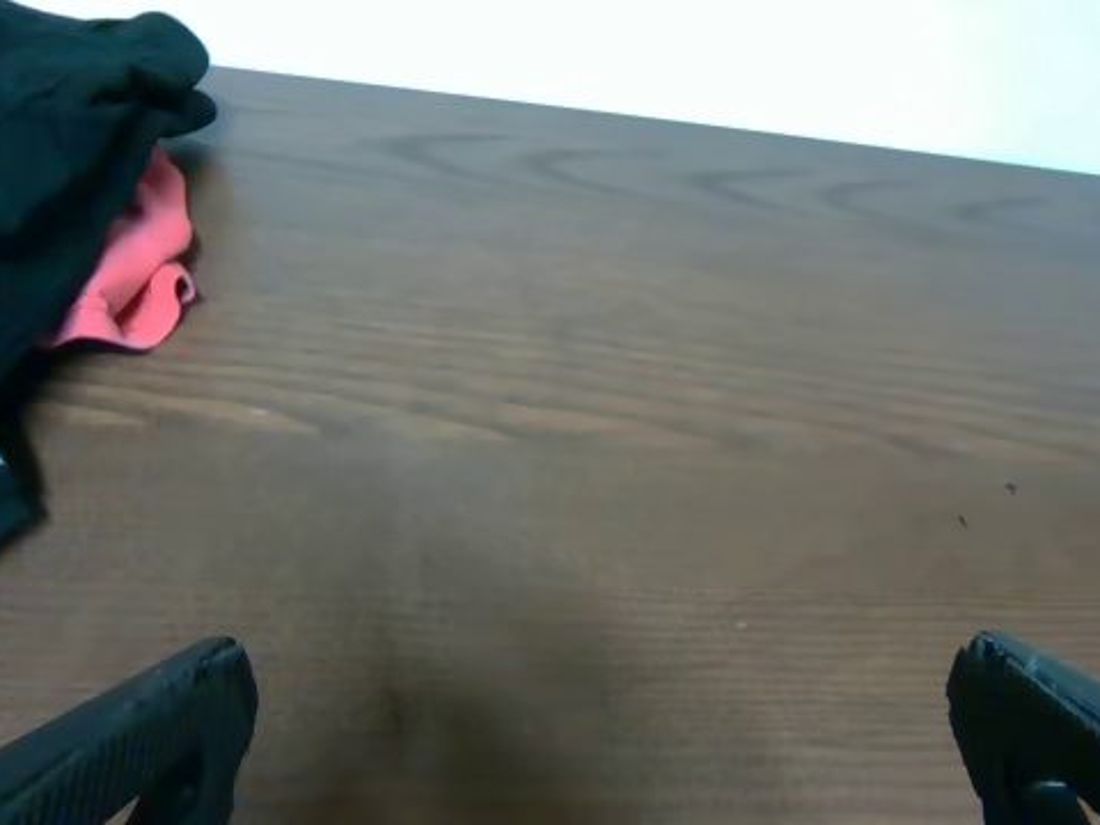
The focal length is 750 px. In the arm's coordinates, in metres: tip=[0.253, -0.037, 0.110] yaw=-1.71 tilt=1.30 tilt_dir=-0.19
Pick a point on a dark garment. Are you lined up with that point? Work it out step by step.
Dark garment: pixel (28, 101)
Going straight down, the gripper lands: below the picture
Gap right in the picture ≈ -0.202 m
Gap up in the picture ≈ 0.219 m
Picture right, in the arm's axes = (cos(yaw), sin(yaw)) = (cos(-1.71), sin(-1.71)) = (-0.139, -0.990)
Picture up, in the arm's axes = (-sin(yaw), cos(yaw)) = (0.990, -0.139)
Move = gap right × picture right + gap up × picture up = -0.202 × (-0.139, -0.990) + 0.219 × (0.990, -0.139) = (0.245, 0.170) m
Target = tip + move = (0.253, -0.037) + (0.245, 0.170) = (0.498, 0.133) m
Distance to move = √(0.245² + 0.170²) = 0.298 m
Lined up (within 0.02 m)? 0.298 ≥ 0.02, so no
